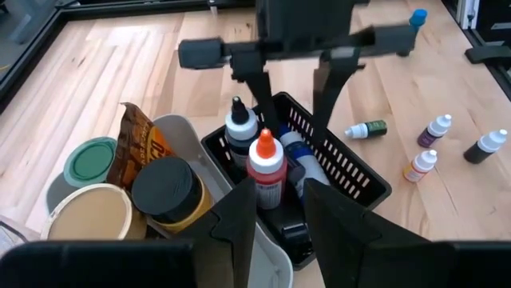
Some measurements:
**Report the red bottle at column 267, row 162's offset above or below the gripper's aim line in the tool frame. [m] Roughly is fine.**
0.03 m down

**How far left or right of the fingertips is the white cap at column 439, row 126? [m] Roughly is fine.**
0.18 m to the right

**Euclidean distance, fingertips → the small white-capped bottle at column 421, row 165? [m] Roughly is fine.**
approx. 0.21 m

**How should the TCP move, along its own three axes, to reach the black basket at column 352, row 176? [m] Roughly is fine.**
0.08 m to the right, 0.06 m down, 0.13 m forward

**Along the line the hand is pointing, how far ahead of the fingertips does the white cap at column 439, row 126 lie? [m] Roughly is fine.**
approx. 0.17 m

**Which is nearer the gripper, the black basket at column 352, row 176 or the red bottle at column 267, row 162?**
the red bottle

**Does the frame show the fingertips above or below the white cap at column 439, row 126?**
below

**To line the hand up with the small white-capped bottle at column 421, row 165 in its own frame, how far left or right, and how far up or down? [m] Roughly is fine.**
0.15 m to the right, 0.05 m down

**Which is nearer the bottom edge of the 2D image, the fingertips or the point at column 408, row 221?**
the point at column 408, row 221

